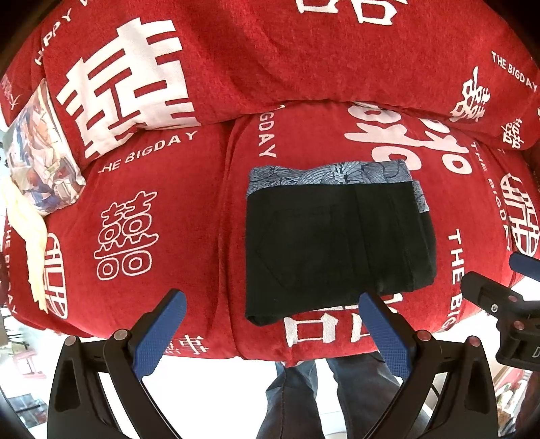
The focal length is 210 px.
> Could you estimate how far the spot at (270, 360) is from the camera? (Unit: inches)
12.5 inches
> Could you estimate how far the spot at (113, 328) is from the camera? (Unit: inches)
12.7 inches
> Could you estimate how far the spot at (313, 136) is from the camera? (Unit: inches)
14.8 inches
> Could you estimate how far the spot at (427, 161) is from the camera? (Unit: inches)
13.1 inches
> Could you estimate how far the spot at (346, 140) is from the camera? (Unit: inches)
14.3 inches
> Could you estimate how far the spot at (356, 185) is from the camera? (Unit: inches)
10.4 inches
